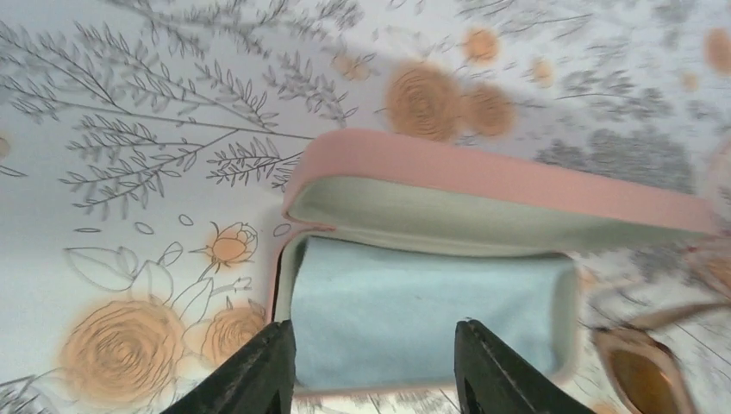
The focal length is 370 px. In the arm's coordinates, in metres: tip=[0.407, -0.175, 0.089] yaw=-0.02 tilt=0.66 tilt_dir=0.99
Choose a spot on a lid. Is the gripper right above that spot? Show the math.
Lid: at (409, 193)
Going straight down, the gripper lands at: (310, 301)
Gap right in the image ≈ 0.012 m
Gap up in the image ≈ 0.038 m
Image right, in the arm's axes = (cos(yaw), sin(yaw)) = (cos(-0.02), sin(-0.02)) = (1.000, -0.020)
Image up, in the arm's axes = (-sin(yaw), cos(yaw)) = (0.020, 1.000)
Move = gap right × image right + gap up × image up = 0.012 × (1.000, -0.020) + 0.038 × (0.020, 1.000) = (0.013, 0.038) m
New position = tip + move = (0.407, -0.175) + (0.013, 0.038) = (0.420, -0.137) m
Distance to move = √(0.013² + 0.038²) = 0.040 m
Lined up (within 0.02 m)? 0.040 ≥ 0.02, so no
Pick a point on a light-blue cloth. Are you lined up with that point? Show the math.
Light-blue cloth: at (382, 299)
Going straight down, the gripper lands at: (310, 301)
Gap right in the image ≈ 0.034 m
Gap up in the image ≈ -0.001 m
Image right, in the arm's axes = (cos(yaw), sin(yaw)) = (cos(-0.02), sin(-0.02)) = (1.000, -0.020)
Image up, in the arm's axes = (-sin(yaw), cos(yaw)) = (0.020, 1.000)
Move = gap right × image right + gap up × image up = 0.034 × (1.000, -0.020) + (-0.001) × (0.020, 1.000) = (0.034, -0.002) m
New position = tip + move = (0.407, -0.175) + (0.034, -0.002) = (0.441, -0.177) m
Distance to move = √(0.034² + (-0.002)²) = 0.034 m
Lined up (within 0.02 m)? 0.034 ≥ 0.02, so no
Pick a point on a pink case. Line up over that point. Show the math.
Pink case: at (387, 157)
Going straight down, the gripper lands at: (310, 301)
Gap right in the image ≈ 0.002 m
Gap up in the image ≈ 0.047 m
Image right, in the arm's axes = (cos(yaw), sin(yaw)) = (cos(-0.02), sin(-0.02)) = (1.000, -0.020)
Image up, in the arm's axes = (-sin(yaw), cos(yaw)) = (0.020, 1.000)
Move = gap right × image right + gap up × image up = 0.002 × (1.000, -0.020) + 0.047 × (0.020, 1.000) = (0.003, 0.047) m
New position = tip + move = (0.407, -0.175) + (0.003, 0.047) = (0.410, -0.128) m
Distance to move = √(0.003² + 0.047²) = 0.047 m
Lined up already (within 0.02 m)? 0.047 ≥ 0.02, so no
